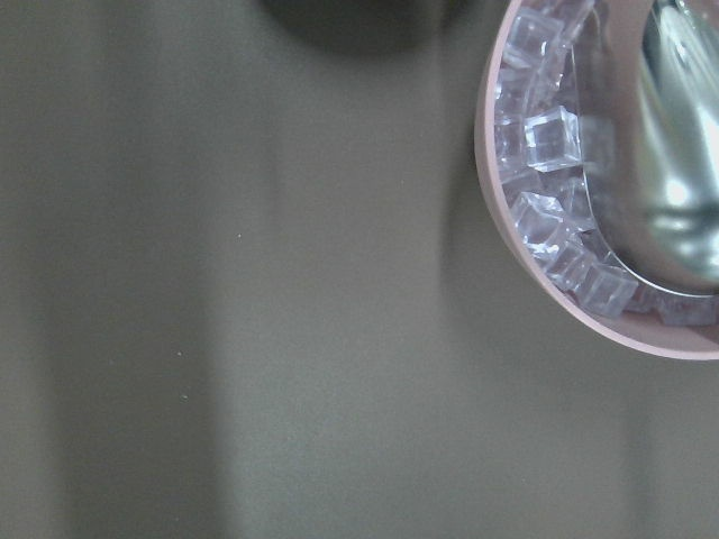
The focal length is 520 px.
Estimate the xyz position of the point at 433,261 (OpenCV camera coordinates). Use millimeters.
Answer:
(43, -4, 307)

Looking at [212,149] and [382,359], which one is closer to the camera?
[212,149]

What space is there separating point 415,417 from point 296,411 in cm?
7.2

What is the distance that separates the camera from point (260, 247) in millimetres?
297

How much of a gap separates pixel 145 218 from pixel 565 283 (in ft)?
0.731

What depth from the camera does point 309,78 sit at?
0.950 ft

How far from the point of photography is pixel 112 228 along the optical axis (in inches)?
11.32

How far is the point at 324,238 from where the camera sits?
300 mm

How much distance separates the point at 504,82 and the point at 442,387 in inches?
6.98

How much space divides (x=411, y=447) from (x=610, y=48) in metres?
0.241

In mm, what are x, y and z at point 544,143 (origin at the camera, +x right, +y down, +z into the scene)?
(86, -59, 244)

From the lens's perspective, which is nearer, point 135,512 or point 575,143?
point 575,143

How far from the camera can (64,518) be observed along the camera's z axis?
30.2cm

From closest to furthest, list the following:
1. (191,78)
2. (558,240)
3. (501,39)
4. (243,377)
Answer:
1. (501,39)
2. (558,240)
3. (191,78)
4. (243,377)

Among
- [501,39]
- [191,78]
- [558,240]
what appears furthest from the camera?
[191,78]

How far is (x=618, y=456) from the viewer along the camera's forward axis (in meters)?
0.332

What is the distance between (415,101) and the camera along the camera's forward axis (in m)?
0.296

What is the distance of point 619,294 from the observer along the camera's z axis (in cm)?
24.1

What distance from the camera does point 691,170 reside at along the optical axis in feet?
0.729

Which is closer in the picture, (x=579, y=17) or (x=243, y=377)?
(x=579, y=17)

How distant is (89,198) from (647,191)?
281 millimetres

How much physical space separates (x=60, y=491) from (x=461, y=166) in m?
0.300

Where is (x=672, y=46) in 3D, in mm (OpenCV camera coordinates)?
(140, -100, 232)
